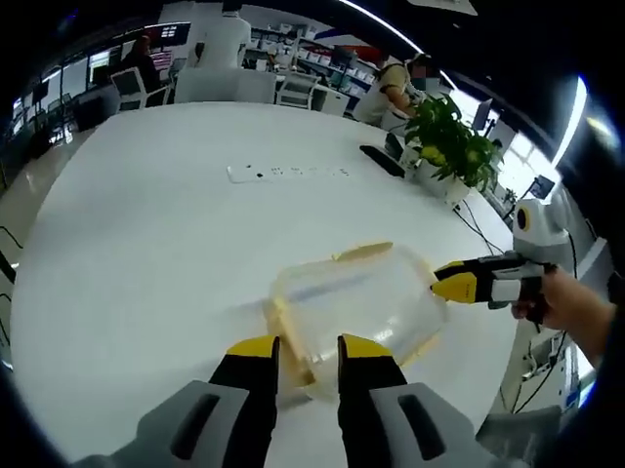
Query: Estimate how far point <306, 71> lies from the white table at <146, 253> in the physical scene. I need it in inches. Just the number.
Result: 194.0
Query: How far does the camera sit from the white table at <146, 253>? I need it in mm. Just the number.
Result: 185
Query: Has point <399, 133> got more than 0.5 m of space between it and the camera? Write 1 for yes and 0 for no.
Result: 1
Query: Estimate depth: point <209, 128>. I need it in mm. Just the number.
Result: 431
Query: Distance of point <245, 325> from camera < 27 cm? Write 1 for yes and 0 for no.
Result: 1
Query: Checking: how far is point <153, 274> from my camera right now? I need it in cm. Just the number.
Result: 17.4
